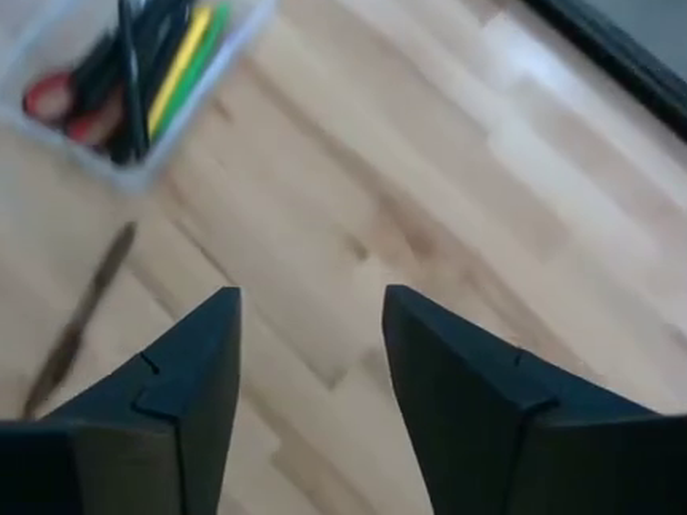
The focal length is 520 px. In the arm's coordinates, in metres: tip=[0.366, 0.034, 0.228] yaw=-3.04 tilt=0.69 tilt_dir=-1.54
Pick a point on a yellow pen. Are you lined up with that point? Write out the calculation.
Yellow pen: at (201, 15)
Going straight down, the gripper lands at: (270, 374)
Offset right in the image ≈ -0.055 m
Offset up in the image ≈ 0.268 m
Image right, in the arm's axes = (cos(yaw), sin(yaw)) = (cos(-3.04), sin(-3.04)) = (-0.995, -0.101)
Image up, in the arm's axes = (-sin(yaw), cos(yaw)) = (0.101, -0.995)
Move = offset right × image right + offset up × image up = -0.055 × (-0.995, -0.101) + 0.268 × (0.101, -0.995) = (0.082, -0.261) m
New position = tip + move = (0.366, 0.034) + (0.082, -0.261) = (0.448, -0.227) m
Length of the move = √(0.082² + (-0.261)²) = 0.274 m
Lined up (within 0.02 m)? 0.274 ≥ 0.02, so no
